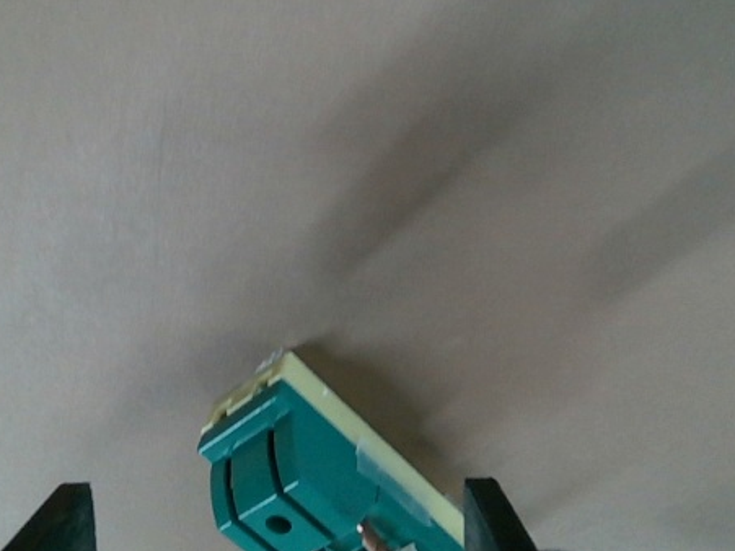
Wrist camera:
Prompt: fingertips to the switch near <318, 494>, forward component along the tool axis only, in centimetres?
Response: Still 3.1cm.

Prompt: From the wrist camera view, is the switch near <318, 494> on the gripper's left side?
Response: Nope.

